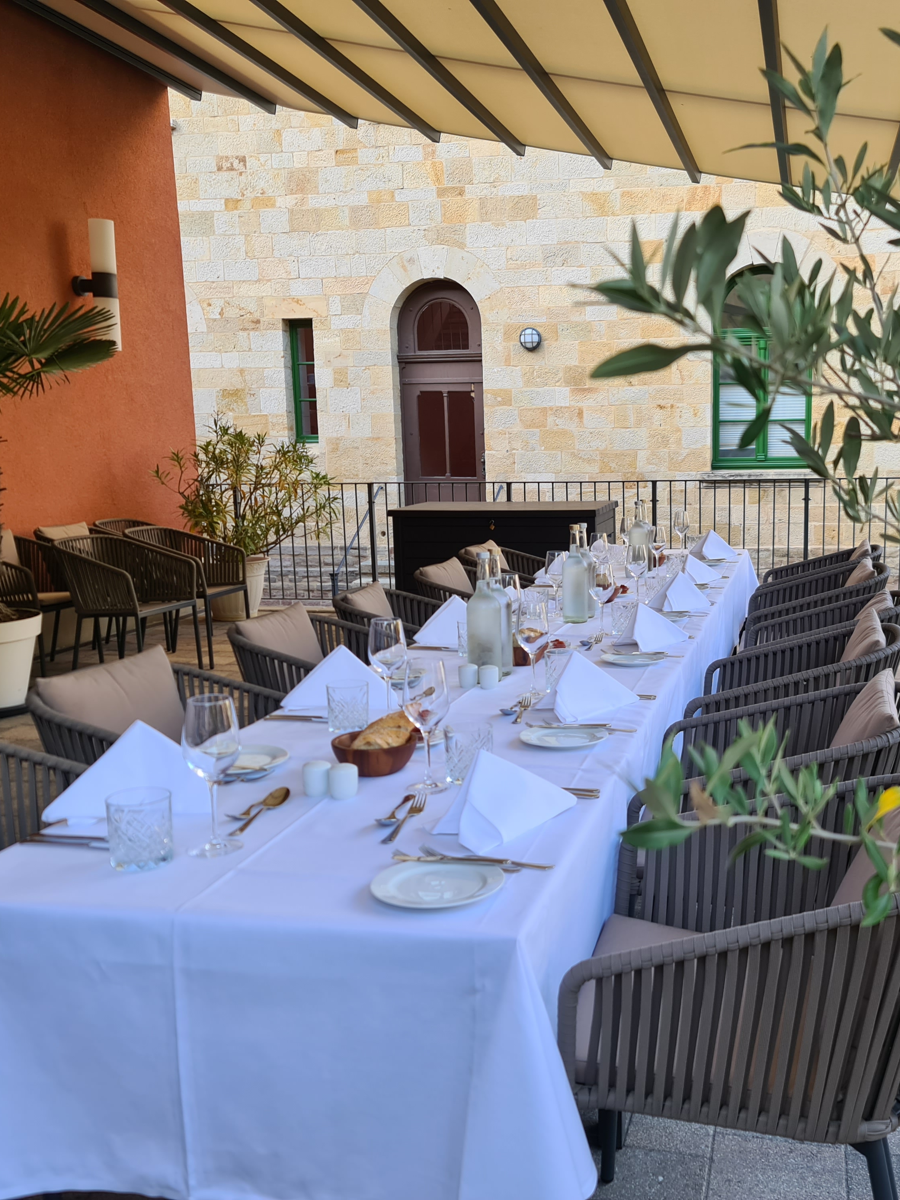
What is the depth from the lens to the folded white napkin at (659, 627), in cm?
330.2
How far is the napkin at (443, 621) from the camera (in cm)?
324.8
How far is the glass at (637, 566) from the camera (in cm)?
394.9
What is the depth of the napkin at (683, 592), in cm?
397.0
